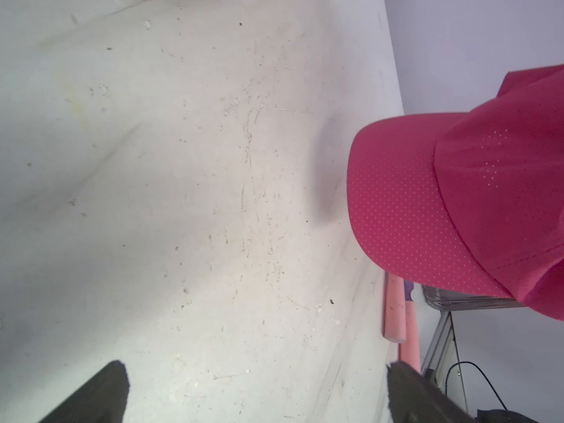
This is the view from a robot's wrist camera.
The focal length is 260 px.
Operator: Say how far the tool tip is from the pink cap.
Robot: 178mm.
